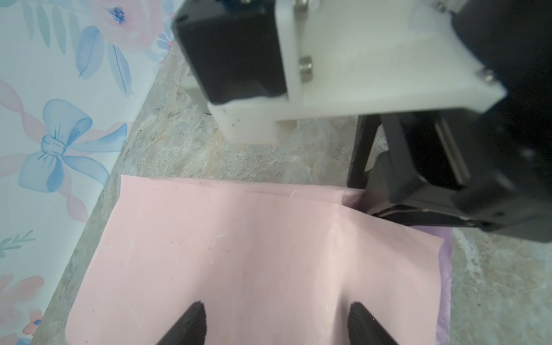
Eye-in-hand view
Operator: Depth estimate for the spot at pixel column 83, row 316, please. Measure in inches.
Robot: about 7 inches
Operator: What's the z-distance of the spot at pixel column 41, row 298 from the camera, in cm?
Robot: about 37 centimeters
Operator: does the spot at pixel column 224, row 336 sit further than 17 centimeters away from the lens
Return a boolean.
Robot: false
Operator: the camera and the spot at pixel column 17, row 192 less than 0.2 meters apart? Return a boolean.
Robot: false
